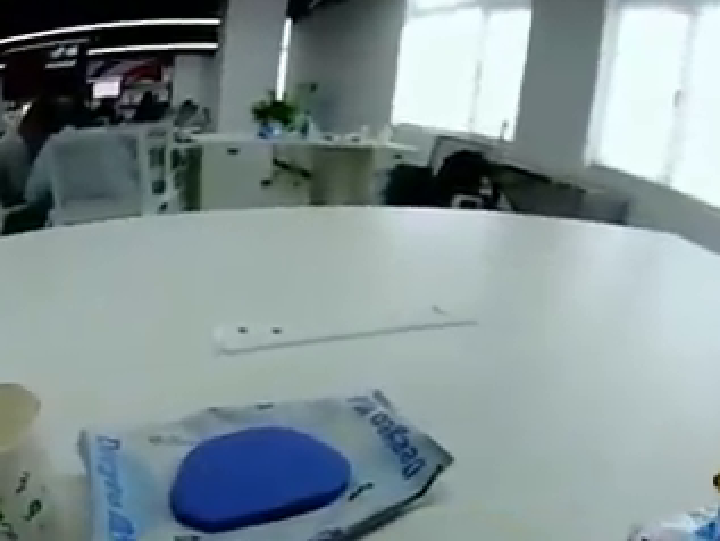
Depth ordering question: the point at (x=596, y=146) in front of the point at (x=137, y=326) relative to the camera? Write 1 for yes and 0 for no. 0
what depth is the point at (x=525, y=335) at 0.53 m
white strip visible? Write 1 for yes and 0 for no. 1
